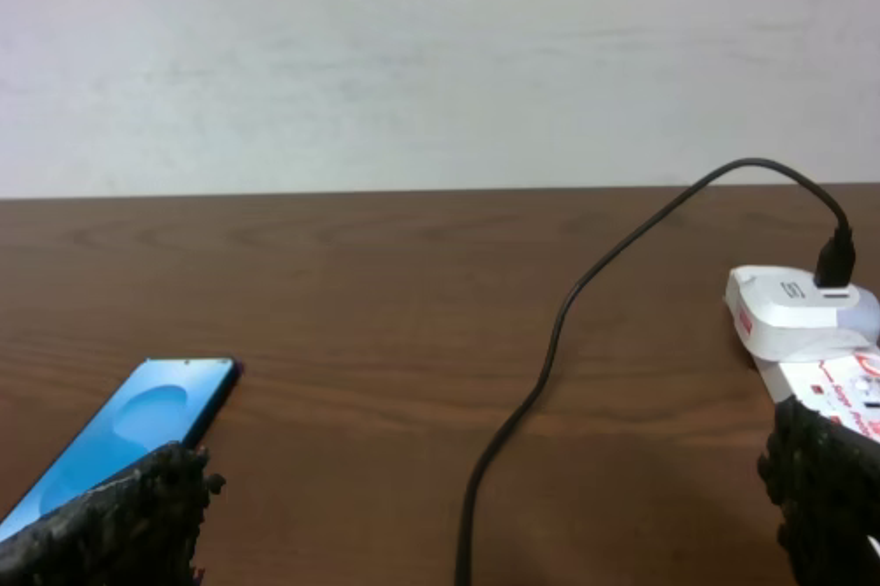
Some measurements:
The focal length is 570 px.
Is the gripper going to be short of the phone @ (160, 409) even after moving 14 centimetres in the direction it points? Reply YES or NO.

YES.

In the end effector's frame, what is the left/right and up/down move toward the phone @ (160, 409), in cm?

Left: 18.5 centimetres / down: 15.0 centimetres.

